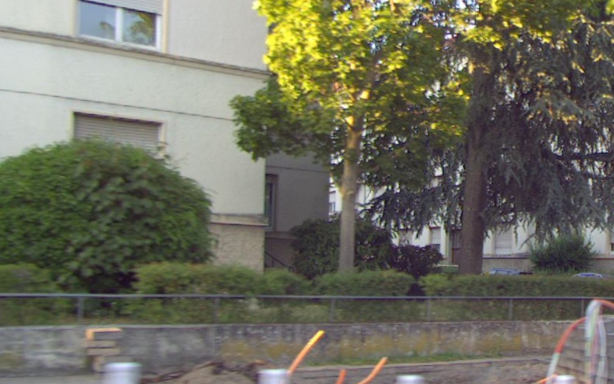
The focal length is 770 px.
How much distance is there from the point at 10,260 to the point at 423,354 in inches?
194

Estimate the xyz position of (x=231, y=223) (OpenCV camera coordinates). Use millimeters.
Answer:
(-1508, 658, 16739)

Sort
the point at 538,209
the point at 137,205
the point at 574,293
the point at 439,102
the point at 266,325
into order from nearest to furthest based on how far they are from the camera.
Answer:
the point at 266,325, the point at 137,205, the point at 574,293, the point at 439,102, the point at 538,209

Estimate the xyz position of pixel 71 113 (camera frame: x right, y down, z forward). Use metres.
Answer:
(-4.30, -1.36, 15.91)

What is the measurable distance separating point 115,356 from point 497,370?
4742 millimetres

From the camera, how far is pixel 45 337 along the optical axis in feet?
28.3

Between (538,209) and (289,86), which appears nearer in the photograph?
(289,86)

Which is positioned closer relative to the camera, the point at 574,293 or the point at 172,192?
the point at 172,192

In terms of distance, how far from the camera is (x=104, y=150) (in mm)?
10504

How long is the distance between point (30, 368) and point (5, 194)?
2841 mm

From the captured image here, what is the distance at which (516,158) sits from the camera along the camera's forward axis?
49.3ft

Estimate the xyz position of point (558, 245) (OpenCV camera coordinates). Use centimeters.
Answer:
(1127, 222, 3349)

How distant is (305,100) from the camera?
12.7 meters

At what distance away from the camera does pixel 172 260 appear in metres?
9.34

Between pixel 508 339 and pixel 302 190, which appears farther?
pixel 302 190

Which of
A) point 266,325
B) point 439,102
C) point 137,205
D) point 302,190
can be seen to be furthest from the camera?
point 302,190

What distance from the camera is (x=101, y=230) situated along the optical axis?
10.4m

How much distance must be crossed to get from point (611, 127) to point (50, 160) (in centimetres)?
1322

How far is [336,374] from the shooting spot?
8.74 metres

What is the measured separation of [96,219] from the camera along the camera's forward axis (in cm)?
1036

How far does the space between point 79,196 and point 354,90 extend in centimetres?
462

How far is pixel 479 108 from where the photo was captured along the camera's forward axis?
16.2m

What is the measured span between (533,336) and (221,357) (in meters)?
5.21
